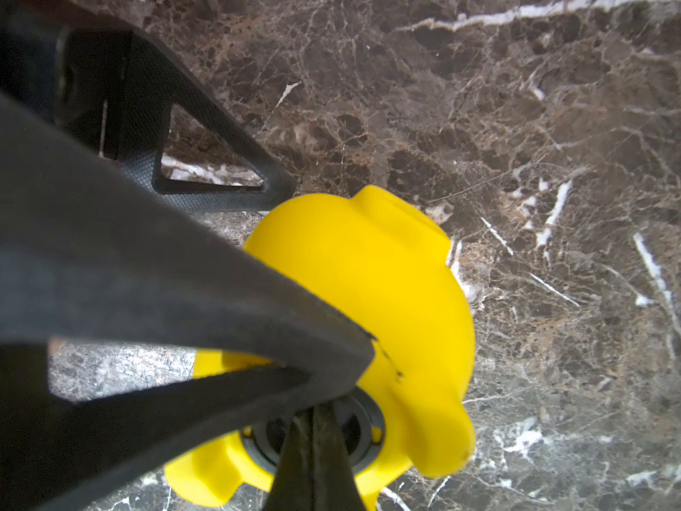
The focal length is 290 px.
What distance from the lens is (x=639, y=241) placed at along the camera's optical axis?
196 mm

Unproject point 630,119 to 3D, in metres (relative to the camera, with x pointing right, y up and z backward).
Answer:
(0.167, 0.074, -0.183)

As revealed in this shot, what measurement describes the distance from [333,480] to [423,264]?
2.49 inches

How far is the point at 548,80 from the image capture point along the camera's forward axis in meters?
0.17

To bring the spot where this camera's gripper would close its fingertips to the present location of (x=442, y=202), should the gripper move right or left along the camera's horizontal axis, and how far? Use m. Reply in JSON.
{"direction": "right", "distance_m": 0.069}

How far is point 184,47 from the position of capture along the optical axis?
149 millimetres

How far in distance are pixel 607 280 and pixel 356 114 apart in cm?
18.6

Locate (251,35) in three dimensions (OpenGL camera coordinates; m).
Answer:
(-0.049, 0.112, -0.152)

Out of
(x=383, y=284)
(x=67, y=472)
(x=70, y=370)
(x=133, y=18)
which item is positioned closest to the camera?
(x=67, y=472)

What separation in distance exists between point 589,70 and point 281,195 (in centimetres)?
18.7

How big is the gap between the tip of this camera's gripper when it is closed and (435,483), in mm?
170

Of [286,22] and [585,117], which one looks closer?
[286,22]

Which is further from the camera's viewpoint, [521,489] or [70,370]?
[521,489]

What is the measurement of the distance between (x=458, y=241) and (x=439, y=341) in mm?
106

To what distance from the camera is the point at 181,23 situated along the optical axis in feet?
0.48

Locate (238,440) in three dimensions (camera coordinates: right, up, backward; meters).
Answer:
(-0.034, -0.057, -0.091)

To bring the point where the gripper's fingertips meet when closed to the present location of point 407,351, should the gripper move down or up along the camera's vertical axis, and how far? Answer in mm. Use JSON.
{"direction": "up", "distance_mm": 24}

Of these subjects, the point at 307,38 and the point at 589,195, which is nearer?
the point at 307,38

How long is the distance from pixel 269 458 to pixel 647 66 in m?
0.27

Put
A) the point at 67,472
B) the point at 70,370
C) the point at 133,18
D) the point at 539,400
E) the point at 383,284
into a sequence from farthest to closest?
1. the point at 539,400
2. the point at 70,370
3. the point at 133,18
4. the point at 383,284
5. the point at 67,472

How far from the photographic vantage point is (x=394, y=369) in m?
0.08

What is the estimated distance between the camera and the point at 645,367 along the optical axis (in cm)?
21.1

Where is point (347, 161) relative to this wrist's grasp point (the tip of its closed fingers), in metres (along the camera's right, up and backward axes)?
(0.013, 0.102, -0.074)

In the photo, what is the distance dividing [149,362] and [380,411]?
0.16 metres

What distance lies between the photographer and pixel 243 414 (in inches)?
2.26

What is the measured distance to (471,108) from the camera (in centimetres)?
17.2

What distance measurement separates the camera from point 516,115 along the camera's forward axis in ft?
0.58
